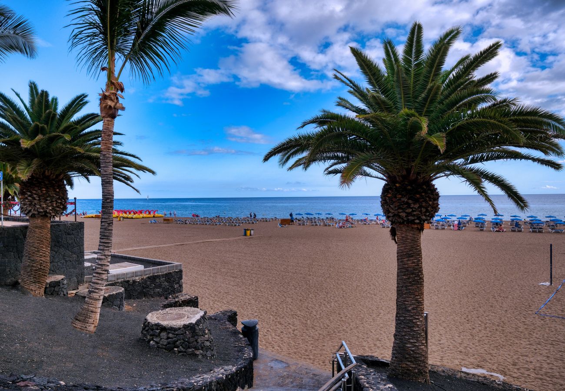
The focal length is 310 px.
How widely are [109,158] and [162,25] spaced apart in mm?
2698

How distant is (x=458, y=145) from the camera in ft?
16.9

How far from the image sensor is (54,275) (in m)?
7.98

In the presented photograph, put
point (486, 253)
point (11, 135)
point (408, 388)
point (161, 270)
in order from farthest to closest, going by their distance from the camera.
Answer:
point (486, 253)
point (161, 270)
point (11, 135)
point (408, 388)

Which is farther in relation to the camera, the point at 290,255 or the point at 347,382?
the point at 290,255

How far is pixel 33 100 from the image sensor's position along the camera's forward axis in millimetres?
7824

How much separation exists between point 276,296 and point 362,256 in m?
9.02

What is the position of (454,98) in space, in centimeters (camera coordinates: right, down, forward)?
(295, -165, 527)

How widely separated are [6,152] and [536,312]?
14.5 meters

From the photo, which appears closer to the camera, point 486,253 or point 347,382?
point 347,382

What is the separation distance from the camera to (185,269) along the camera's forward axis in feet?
48.2

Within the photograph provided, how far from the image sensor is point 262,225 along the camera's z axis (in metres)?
38.1

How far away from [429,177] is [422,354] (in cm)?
303

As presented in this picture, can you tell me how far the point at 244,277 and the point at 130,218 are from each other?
1662 inches

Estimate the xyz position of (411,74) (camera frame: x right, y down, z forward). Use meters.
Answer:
(2.48, -2.34, 5.94)

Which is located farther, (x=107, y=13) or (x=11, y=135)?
(x=11, y=135)

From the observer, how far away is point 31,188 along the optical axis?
282 inches

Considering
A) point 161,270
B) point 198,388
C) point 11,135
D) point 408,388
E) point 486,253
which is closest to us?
point 198,388

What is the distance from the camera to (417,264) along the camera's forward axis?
523cm

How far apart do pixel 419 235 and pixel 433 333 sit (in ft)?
13.6

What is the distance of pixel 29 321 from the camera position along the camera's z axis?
16.8 ft

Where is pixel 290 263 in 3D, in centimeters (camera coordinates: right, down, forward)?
(40, 358, 1631)

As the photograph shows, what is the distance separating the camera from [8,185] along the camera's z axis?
1847 centimetres
